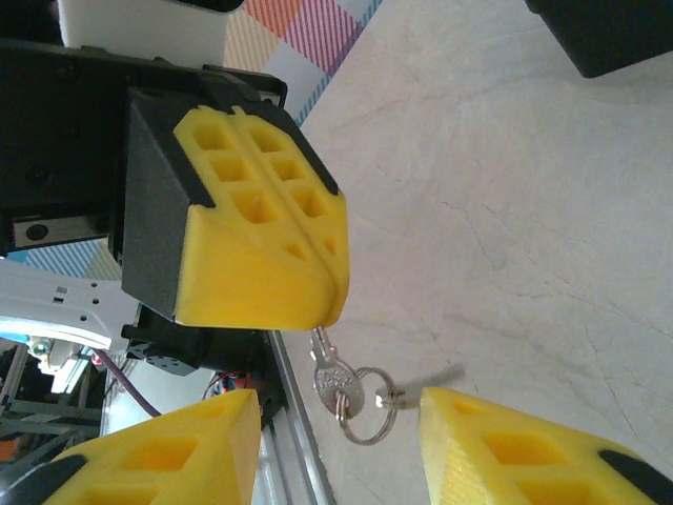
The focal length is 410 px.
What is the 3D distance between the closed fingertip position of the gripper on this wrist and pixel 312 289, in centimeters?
2.8

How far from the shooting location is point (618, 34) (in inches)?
9.71

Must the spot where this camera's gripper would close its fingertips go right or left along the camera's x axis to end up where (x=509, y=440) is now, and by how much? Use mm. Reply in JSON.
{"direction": "right", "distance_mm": 29}

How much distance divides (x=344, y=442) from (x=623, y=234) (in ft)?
0.835

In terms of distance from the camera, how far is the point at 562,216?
266 mm

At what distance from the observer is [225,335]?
455 mm

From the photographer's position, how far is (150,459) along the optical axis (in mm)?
71

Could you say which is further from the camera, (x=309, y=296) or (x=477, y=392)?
(x=477, y=392)

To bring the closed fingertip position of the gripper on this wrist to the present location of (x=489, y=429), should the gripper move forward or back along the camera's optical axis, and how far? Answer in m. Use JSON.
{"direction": "back", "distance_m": 0.023}

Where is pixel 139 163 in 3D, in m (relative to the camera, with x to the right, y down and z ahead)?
(-0.048, -0.023, 0.103)

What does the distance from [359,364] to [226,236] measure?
291 mm

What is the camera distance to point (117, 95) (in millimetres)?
115

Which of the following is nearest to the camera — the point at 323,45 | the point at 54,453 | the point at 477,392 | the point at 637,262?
the point at 637,262

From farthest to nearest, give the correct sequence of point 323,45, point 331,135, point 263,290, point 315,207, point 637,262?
1. point 323,45
2. point 331,135
3. point 637,262
4. point 315,207
5. point 263,290

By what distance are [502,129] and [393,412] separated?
237 millimetres

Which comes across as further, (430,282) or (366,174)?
(366,174)

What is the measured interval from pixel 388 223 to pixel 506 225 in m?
0.122

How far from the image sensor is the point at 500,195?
0.308 metres

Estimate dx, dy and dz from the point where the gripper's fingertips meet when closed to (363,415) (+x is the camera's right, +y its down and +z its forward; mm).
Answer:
(24, 97, 244)

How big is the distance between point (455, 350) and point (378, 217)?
164 millimetres

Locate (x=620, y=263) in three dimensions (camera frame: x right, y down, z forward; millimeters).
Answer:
(163, 5, 230)

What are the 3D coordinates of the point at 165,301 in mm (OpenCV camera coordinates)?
(-43, 12, 107)

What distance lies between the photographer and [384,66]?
0.498 m

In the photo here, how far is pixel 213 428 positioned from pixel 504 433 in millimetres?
50

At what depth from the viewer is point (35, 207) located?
0.123 meters

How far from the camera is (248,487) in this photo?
0.085 meters

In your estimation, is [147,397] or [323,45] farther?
[147,397]
